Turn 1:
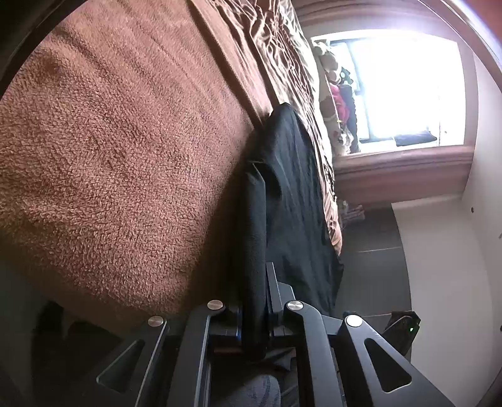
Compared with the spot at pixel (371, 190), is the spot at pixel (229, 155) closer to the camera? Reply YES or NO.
YES
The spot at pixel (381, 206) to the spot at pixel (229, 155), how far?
7.7 ft
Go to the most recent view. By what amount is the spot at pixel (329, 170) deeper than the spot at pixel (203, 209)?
2.8 ft
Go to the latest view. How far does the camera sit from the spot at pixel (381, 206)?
6.3 ft
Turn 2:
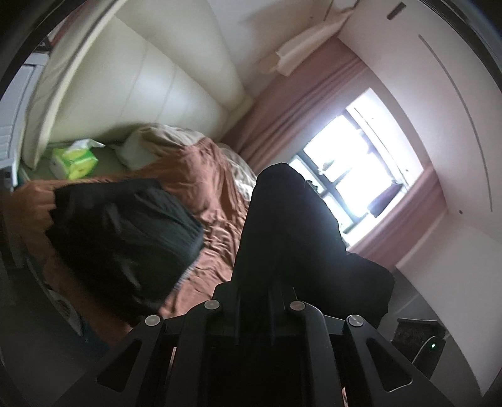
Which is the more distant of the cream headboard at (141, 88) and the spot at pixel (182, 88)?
the spot at pixel (182, 88)
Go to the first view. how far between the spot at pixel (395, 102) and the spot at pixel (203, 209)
9.2 ft
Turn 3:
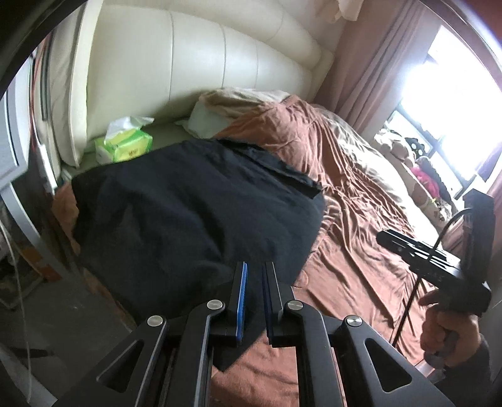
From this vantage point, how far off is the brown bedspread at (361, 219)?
1.9 ft
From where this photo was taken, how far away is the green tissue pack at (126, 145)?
1.1 ft
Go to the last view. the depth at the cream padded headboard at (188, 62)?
1.3 ft
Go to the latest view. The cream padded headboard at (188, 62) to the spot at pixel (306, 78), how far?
3.3 ft
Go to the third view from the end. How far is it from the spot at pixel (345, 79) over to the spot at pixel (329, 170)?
5.0 ft
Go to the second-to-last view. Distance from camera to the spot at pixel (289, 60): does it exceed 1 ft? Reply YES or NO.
YES
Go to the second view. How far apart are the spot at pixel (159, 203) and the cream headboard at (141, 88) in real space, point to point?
1.4 ft
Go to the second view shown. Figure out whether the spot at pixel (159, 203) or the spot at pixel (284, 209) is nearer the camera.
the spot at pixel (284, 209)
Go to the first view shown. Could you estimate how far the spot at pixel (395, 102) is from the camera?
5.3 ft
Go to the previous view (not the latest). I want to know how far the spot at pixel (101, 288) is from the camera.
0.7 ft
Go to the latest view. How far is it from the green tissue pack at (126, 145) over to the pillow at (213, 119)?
0.9 ft
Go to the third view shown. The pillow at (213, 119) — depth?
1.6 ft
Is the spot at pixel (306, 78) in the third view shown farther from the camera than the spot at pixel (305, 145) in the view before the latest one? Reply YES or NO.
NO
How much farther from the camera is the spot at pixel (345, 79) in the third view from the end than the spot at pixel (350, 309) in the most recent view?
3.9 ft
